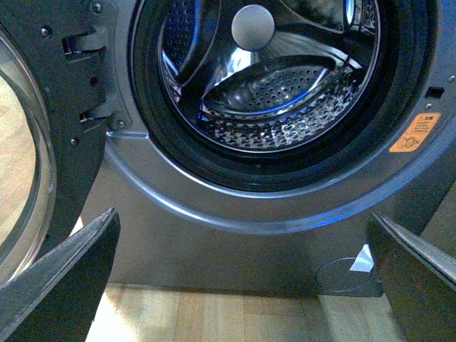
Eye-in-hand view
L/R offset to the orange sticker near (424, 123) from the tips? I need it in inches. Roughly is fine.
11 inches to the right or so.
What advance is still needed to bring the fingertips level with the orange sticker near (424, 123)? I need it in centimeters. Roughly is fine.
31 centimeters in the pointing direction.
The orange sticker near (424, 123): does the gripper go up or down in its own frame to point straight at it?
You'd move down.
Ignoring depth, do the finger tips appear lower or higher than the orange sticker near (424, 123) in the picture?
The finger tips are lower in the picture.
